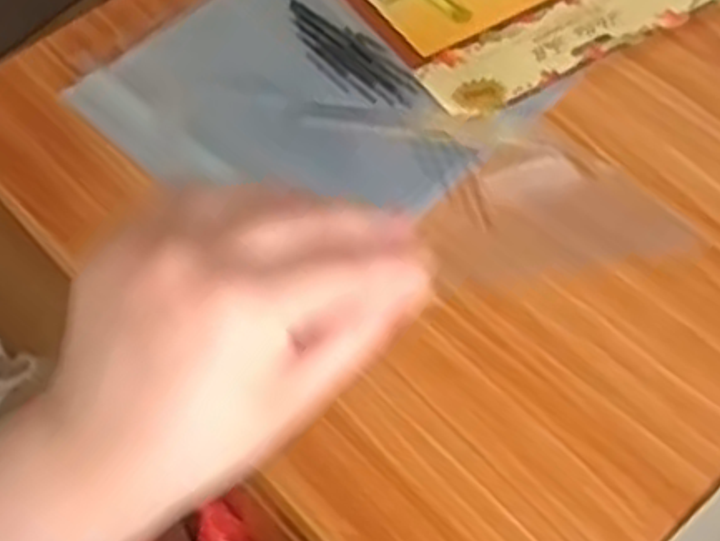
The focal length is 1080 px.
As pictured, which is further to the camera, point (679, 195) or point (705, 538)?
point (679, 195)

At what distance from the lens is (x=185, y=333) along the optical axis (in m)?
0.322

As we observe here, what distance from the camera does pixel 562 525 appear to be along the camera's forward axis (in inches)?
18.34

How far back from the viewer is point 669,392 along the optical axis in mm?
501

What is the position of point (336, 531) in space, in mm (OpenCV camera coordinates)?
(-10, 112, 456)

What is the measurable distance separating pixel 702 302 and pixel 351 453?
7.29 inches

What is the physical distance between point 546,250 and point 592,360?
60mm

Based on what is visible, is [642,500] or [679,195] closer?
[642,500]

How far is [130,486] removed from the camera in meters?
0.349

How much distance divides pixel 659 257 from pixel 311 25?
0.243 metres

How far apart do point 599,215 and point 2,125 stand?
33.5cm

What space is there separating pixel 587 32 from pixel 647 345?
19.9 centimetres

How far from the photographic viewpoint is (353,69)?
614 millimetres

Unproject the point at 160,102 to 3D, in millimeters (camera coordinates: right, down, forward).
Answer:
(-112, -94, 603)

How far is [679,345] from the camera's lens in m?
0.512

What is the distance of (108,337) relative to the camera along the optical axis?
0.333 metres

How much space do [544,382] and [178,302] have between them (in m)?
0.235

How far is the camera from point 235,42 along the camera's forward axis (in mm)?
624

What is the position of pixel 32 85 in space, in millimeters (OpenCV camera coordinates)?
(-190, -106, 620)

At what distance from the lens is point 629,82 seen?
59.8 centimetres
